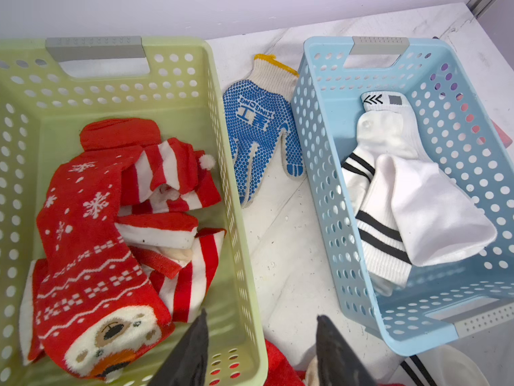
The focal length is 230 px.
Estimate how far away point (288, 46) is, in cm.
36.0
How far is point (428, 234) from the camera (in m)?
0.237
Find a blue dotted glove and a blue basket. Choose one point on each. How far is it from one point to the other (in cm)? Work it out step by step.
Blue dotted glove: at (260, 123), depth ≈ 30.5 cm
Blue basket: at (456, 299), depth ≈ 23.5 cm
Difference across the image ≈ 28.1 cm
Depth difference = 30.5 − 23.5 = 7.0 cm
Total distance = √(difference across the image² + depth difference²) = √(28.1² + 7.0²) = 29.0 cm
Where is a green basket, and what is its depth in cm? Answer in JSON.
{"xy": [20, 110], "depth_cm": 23.4}
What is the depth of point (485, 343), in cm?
27.3
